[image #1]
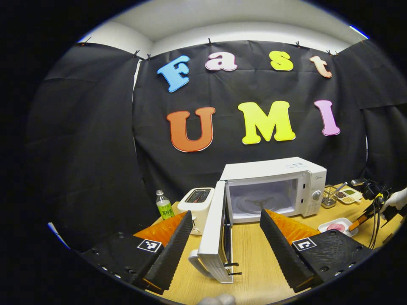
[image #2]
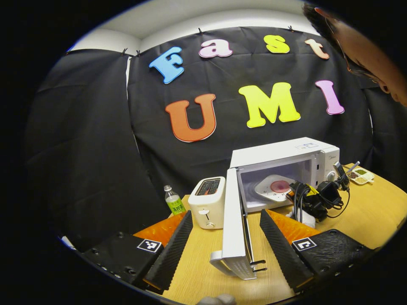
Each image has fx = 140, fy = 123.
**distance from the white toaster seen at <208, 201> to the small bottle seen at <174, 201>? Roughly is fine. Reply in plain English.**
Best guess: 150 millimeters.

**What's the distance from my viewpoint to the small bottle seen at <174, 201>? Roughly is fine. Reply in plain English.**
It's 469 millimeters away.

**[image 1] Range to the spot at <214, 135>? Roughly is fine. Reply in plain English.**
781 millimeters, roughly.

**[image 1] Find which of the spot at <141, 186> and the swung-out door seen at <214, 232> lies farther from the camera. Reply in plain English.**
It would be the spot at <141, 186>.

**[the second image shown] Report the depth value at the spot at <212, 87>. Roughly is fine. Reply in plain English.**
Depth: 710 millimeters.

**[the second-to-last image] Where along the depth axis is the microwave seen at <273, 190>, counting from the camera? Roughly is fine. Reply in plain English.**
Approximately 581 millimeters.

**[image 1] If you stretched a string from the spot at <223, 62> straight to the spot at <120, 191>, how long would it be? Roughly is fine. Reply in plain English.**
Around 1147 millimeters.

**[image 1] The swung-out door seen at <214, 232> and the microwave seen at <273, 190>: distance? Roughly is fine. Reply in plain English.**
Just about 531 millimeters.

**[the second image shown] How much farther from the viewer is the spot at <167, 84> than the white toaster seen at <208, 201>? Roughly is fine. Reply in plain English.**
The spot at <167, 84> is 347 millimeters farther back.

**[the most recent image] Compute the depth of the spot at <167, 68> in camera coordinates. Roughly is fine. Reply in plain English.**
About 718 millimeters from the camera.

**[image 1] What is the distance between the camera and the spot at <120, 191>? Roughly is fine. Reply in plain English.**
It's about 671 millimeters away.

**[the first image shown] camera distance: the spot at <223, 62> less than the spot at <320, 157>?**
no

